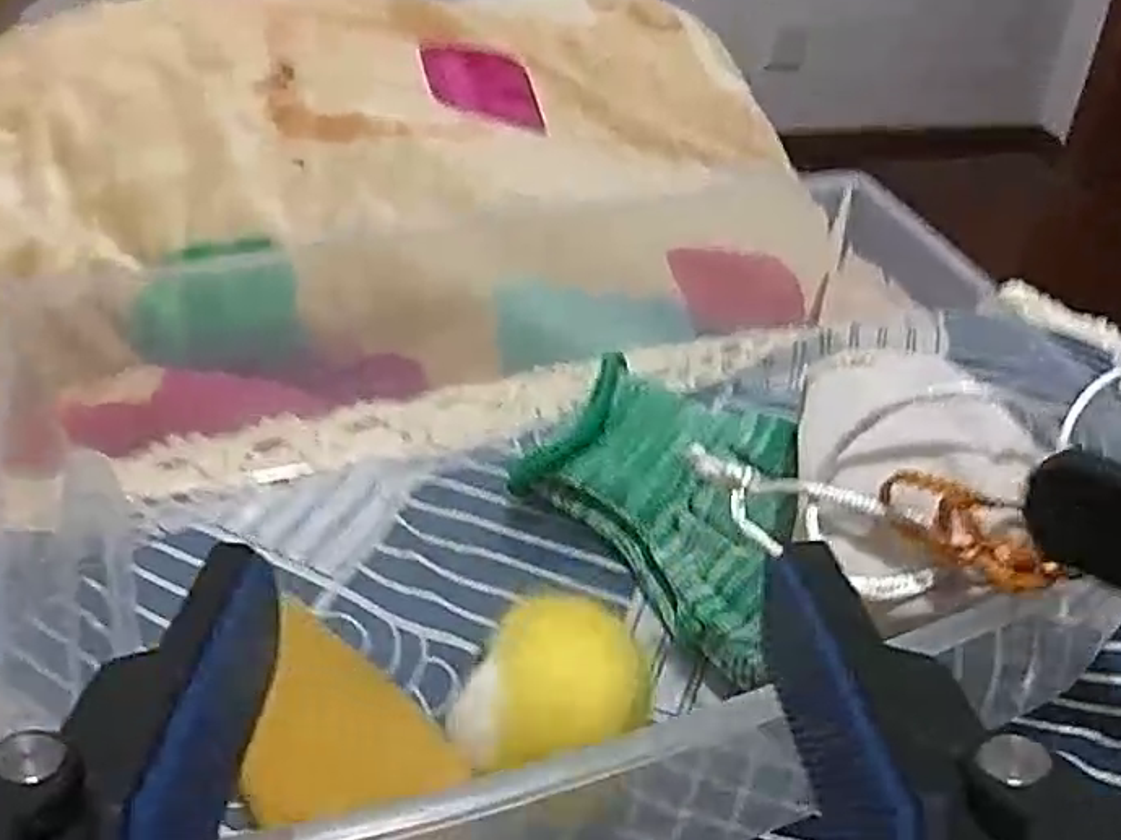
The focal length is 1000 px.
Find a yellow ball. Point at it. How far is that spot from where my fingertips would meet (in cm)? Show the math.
Where the fingertips would meet: at (522, 572), depth: about 13.1 cm
Yellow ball: at (564, 679), depth: about 18.3 cm
Forward = object depth - fingertip depth = 18.3 - 13.1 = 5.2 cm
Right of the fingertips: about 0.8 cm
Down from the fingertips: about 3.6 cm
Total distance = sqrt(forward^2 + right^2 + down^2) = sqrt(5.2^2 + 0.8^2 + 3.6^2) = 6.4 cm
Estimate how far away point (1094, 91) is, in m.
2.106
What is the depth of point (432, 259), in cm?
27.4
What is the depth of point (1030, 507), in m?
0.133
